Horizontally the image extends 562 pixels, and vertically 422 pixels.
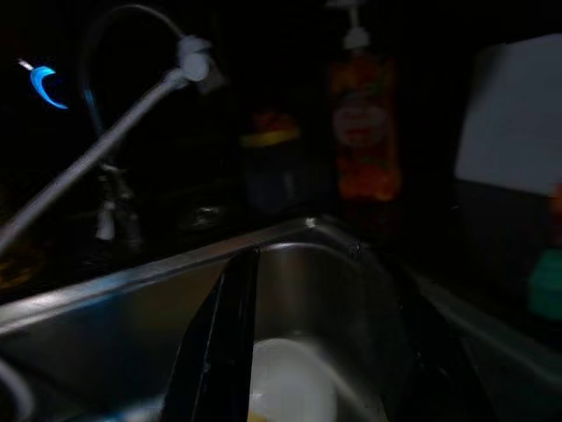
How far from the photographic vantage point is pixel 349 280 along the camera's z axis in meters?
0.438

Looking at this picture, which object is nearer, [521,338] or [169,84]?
[521,338]

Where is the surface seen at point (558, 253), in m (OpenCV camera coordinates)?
(0.214, 0.039, 0.272)

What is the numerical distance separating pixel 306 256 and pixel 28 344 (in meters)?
0.364

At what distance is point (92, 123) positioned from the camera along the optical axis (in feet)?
1.512

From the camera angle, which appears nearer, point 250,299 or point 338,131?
point 250,299

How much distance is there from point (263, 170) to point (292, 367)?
0.281 meters

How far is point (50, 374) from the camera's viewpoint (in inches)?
17.63

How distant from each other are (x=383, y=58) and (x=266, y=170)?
0.224 metres

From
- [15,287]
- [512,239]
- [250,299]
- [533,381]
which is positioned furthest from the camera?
[15,287]

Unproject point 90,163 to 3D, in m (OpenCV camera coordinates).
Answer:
(-0.203, -0.042, 0.383)

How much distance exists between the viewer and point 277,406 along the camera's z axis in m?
0.421

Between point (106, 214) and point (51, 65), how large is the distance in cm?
21.1

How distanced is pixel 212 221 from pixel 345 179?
21.4 centimetres

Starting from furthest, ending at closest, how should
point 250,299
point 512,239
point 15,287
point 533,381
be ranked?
point 15,287 → point 512,239 → point 533,381 → point 250,299

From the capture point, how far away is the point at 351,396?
0.432 metres

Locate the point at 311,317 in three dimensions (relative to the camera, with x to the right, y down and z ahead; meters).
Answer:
(0.045, 0.164, 0.507)

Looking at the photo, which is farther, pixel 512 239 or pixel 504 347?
pixel 512 239

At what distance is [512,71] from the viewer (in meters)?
0.484

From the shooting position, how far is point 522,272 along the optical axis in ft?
1.019

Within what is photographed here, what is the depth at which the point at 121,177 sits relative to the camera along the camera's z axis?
0.489 meters

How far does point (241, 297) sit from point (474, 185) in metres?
0.535

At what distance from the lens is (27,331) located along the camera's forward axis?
433mm
